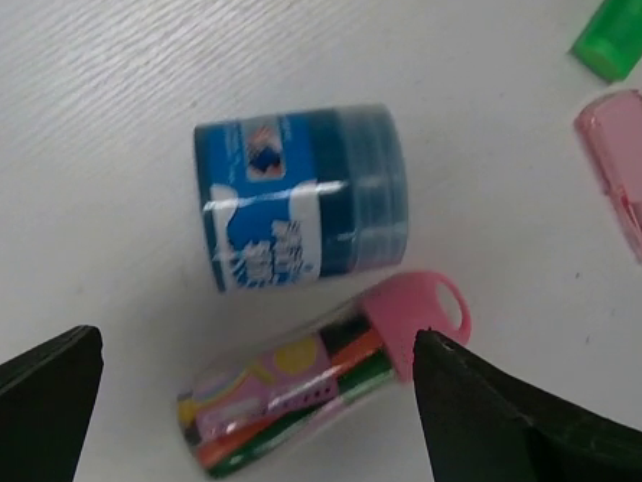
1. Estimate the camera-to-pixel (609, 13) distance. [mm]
About 249 mm.
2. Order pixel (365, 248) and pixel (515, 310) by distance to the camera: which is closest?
Pixel (365, 248).
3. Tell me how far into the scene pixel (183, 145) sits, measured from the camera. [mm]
About 243 mm.
